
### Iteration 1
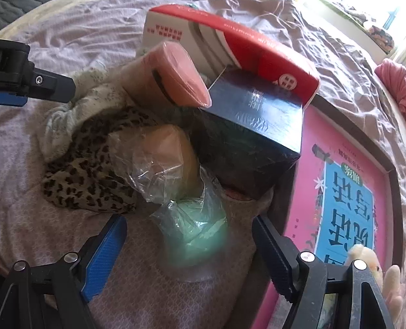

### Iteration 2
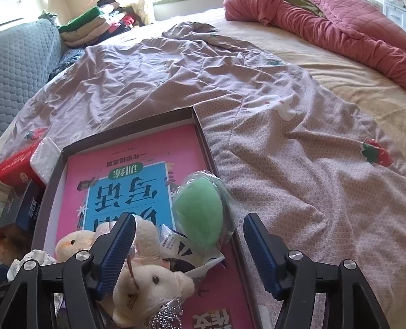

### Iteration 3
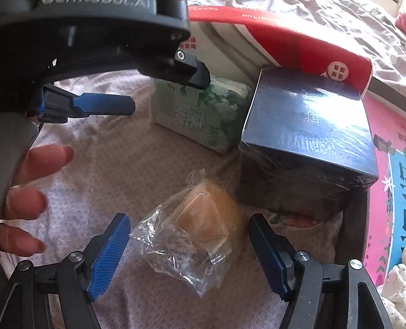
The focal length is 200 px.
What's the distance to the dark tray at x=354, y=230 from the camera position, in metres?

Estimated at 0.092 metres.

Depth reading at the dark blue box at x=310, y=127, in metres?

0.086 metres or so.

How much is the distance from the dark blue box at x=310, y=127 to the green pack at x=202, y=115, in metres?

It comes to 0.072 metres.

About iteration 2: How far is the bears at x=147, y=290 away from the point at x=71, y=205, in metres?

About 0.191 metres.

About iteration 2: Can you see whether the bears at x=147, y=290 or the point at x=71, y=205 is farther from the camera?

Probably the point at x=71, y=205.

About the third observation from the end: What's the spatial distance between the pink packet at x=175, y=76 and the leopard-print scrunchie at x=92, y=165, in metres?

It comes to 0.081 metres.

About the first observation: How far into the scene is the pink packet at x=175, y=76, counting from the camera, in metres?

About 0.095 metres from the camera.

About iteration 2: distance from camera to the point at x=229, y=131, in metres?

The point at x=229, y=131 sits about 0.263 metres away.

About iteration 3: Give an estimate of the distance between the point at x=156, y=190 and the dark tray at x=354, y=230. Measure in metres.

The distance is about 0.139 metres.

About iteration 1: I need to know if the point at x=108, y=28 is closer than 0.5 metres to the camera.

yes

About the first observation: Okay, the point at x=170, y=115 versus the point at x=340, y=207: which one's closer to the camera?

The point at x=170, y=115, by the look of it.

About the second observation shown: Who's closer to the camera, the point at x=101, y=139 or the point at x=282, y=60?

The point at x=101, y=139 sits closer.

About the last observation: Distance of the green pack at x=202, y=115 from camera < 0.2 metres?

yes

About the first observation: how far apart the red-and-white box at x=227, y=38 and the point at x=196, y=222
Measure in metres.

Roughly 0.149 metres in a straight line.

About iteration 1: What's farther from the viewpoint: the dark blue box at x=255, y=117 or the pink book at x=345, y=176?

Farther: the pink book

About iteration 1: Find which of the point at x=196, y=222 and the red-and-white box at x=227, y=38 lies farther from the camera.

Probably the red-and-white box at x=227, y=38.

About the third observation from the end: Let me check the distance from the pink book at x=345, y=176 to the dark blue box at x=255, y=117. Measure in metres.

Somewhere around 0.171 metres.

